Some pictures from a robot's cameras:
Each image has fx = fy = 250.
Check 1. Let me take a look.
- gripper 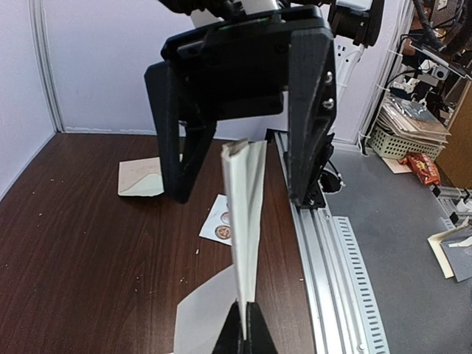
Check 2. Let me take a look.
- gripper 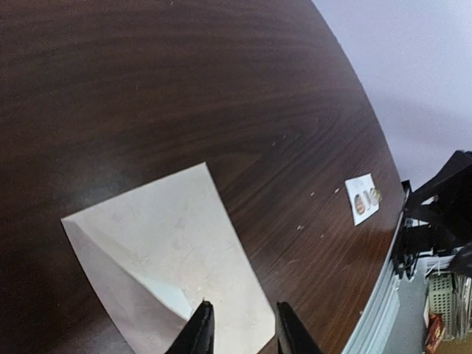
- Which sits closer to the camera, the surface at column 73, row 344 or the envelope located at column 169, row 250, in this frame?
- The surface at column 73, row 344.
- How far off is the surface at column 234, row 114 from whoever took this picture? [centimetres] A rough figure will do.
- 23 centimetres.
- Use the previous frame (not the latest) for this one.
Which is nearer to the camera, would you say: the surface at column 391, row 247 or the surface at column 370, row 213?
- The surface at column 391, row 247.
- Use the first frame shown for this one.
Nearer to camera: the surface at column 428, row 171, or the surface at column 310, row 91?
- The surface at column 310, row 91.
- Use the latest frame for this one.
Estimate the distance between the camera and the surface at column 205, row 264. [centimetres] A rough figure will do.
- 17 centimetres.
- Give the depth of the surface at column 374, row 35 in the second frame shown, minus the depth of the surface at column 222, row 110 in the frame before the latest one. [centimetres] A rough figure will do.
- 34 centimetres.
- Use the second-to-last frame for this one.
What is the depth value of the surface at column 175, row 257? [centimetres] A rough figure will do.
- 40 centimetres.
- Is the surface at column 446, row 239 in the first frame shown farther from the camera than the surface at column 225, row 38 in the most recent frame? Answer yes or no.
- Yes.
